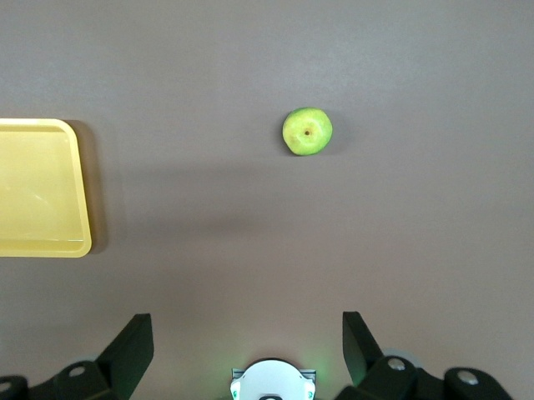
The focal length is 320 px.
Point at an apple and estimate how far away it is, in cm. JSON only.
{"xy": [306, 129], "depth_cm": 51.1}
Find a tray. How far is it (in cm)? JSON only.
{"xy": [43, 207], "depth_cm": 62.5}
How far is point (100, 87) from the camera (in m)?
0.565
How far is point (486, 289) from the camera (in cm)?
64.2
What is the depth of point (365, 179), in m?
0.592
